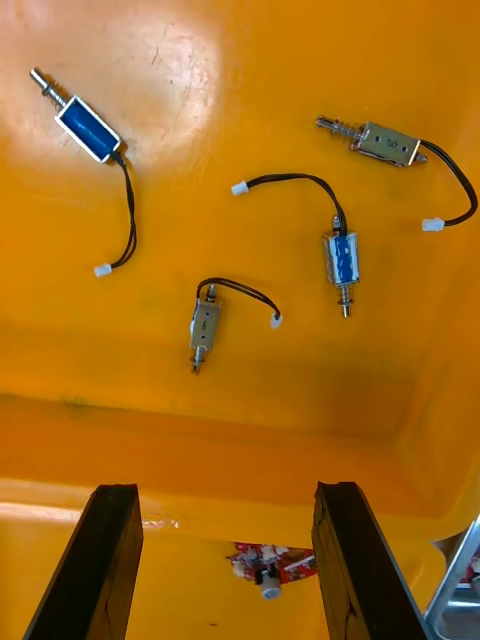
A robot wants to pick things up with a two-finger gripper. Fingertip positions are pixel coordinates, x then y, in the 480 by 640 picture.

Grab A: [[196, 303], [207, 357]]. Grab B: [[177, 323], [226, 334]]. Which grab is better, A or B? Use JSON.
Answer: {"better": "B", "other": "too_narrow"}

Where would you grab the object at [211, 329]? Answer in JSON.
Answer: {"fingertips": [[172, 325], [231, 336]]}

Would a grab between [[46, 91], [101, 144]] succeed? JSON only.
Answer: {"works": false, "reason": "too_narrow"}

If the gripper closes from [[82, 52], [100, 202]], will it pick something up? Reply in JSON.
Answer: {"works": true}

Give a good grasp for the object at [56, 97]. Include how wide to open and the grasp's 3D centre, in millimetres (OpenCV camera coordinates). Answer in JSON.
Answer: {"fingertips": [[57, 176], [167, 144]], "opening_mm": 62, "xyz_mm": [-63, -79, 207]}

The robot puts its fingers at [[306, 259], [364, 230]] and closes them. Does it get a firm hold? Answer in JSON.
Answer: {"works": true}

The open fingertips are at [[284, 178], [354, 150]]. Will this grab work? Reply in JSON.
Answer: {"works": false, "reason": "slips"}

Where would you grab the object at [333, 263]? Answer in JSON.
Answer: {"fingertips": [[303, 255], [370, 234]]}

